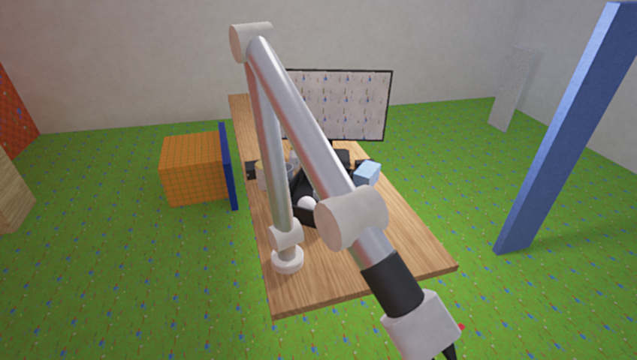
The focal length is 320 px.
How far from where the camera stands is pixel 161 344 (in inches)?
66.27

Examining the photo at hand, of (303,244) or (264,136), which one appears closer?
(264,136)

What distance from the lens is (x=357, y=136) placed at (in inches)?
54.82

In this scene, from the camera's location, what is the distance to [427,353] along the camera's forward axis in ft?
1.33

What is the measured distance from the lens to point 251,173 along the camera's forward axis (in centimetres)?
131.0

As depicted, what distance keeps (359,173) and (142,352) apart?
58.05 inches

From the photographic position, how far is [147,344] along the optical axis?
5.521 feet

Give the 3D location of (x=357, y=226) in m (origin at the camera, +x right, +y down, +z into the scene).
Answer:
(0.053, 0.063, 0.426)

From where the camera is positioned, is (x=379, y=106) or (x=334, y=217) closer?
(x=334, y=217)

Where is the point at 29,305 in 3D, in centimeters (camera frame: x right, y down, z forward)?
(-169.7, 73.9, 186.6)

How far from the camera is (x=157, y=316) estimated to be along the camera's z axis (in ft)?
5.96

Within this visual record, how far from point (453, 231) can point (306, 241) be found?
171.8cm

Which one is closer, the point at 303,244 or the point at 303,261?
the point at 303,261

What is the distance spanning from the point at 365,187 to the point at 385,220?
0.181 ft

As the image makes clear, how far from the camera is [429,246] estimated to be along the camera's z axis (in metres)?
1.03

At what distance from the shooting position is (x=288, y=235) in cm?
87.1

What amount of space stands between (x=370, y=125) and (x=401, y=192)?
1545mm
